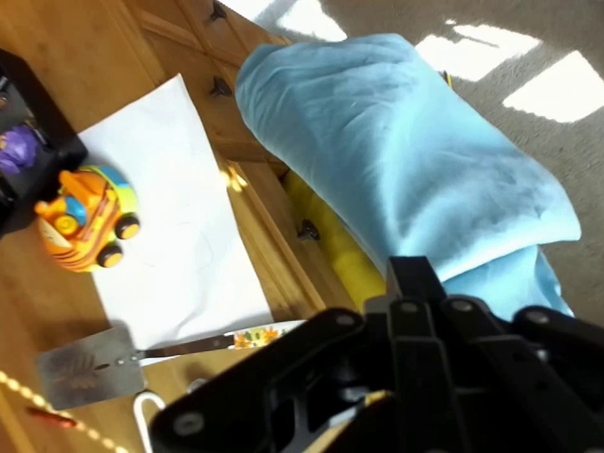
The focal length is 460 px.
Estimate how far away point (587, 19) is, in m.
0.973
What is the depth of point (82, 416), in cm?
60.3
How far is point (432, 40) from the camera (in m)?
1.098
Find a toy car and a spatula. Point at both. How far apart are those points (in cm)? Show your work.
Toy car: at (89, 218), depth ~ 47.9 cm
Spatula: at (89, 370), depth ~ 54.2 cm
Gap in the image plane ~ 18.0 cm
Depth gap = 54.2 - 47.9 = 6.3 cm
Total distance = sqrt(gap in the image plane**2 + depth gap**2) = sqrt(18.0**2 + 6.3**2) = 19.1 cm
